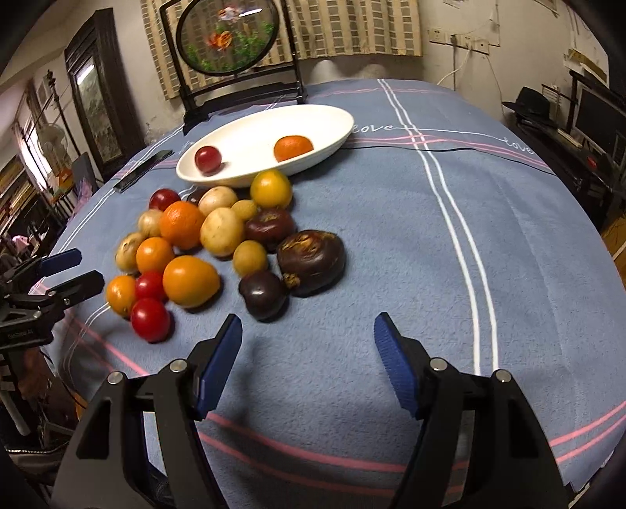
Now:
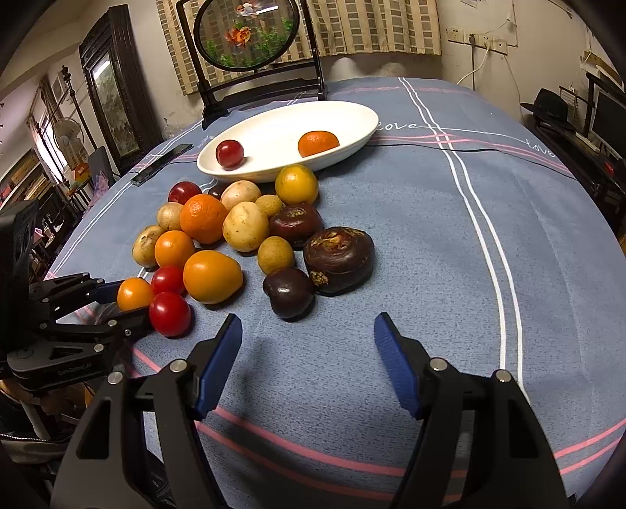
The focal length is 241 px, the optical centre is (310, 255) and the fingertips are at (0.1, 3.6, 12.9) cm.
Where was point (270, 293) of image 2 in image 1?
[245, 295]
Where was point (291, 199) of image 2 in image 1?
[266, 203]
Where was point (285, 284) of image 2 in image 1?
[259, 286]
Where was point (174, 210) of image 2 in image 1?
[154, 217]
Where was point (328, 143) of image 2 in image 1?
[303, 147]
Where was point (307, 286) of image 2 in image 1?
[280, 287]
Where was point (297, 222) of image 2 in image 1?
[271, 226]
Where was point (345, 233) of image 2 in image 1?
[315, 236]
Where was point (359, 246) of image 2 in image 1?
[329, 248]
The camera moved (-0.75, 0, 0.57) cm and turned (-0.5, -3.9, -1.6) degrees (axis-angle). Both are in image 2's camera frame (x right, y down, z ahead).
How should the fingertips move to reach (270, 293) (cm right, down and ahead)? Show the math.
In image 1: (245, 295)
Lens distortion: too large to triangulate
Estimated depth: about 13.8 cm
Right of the camera = (x - centre x) * depth / focal length = (270 - 310) * 13.8 / 241 = -2.3 cm
Down from the camera = (y - centre y) * depth / focal length = (293 - 255) * 13.8 / 241 = 2.2 cm
From the fingertips = (right, down, depth) - fingertips = (-2.3, 2.2, 13.8) - (0.1, 3.6, 12.9) = (-2.4, -1.4, 0.9) cm
Between the fingers? maybe
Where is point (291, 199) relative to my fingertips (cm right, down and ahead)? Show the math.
In image 1: (266, 203)
Lens distortion: small
Without the rotation = (266, 203) rotated by (0.5, 3.9, 1.6) degrees = (284, 200)
Parallax in x = 284 - 291 = -7 px, too small to triangulate
Estimated depth: about 19.9 cm
Right of the camera: about -1.5 cm
Down from the camera: about -4.8 cm
From the fingertips = (right, down, depth) - fingertips = (-1.5, -4.8, 19.9) - (0.1, 3.6, 12.9) = (-1.6, -8.4, 7.0) cm
Between the fingers? no
